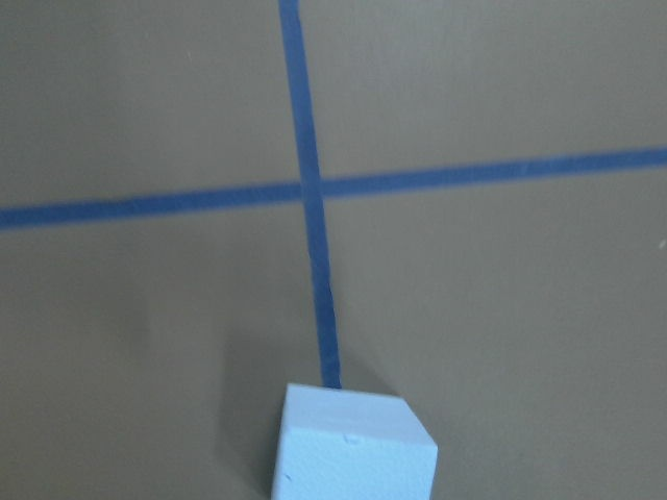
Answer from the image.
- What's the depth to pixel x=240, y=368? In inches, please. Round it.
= 9
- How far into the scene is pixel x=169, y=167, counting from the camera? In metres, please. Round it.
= 0.23
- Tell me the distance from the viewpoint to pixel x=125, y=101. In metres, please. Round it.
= 0.23
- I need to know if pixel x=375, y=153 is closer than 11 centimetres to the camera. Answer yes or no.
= no
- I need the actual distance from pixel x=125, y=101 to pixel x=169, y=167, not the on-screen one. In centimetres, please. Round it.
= 4
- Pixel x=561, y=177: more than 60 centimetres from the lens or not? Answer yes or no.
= no
